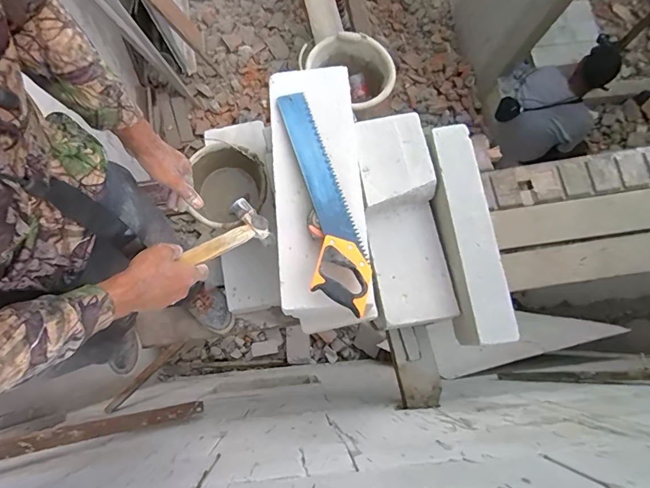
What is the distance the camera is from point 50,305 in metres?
0.394

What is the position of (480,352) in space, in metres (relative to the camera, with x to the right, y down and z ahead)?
(0.791, 0.562, 2.230)

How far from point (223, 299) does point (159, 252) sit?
2.523ft

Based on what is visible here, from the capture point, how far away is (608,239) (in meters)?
1.374

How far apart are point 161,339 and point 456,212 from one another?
3.249ft

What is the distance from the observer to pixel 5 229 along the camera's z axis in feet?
1.004

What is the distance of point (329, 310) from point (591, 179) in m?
1.030

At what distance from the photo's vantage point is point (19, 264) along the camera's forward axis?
1.275 feet

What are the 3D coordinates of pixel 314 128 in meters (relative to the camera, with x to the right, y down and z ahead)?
(-0.028, -0.278, 1.001)

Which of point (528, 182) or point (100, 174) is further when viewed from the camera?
point (528, 182)

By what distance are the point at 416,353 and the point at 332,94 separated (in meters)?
0.821

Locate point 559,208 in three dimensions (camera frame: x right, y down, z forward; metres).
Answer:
(0.731, -0.111, 1.386)

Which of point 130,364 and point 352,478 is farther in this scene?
point 130,364

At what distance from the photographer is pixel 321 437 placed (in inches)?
40.78

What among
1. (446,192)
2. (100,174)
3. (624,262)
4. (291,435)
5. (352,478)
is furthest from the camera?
(624,262)

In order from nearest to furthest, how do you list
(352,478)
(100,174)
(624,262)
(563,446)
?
(100,174) → (352,478) → (563,446) → (624,262)

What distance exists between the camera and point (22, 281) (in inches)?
15.73

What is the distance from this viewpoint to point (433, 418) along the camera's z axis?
1.127 metres

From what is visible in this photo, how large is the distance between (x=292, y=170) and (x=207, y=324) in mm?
577

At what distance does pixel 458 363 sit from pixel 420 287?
1.220 metres

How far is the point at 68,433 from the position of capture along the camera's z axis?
1039 mm

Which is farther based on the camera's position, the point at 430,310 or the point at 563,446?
the point at 430,310

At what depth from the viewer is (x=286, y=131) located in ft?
3.239
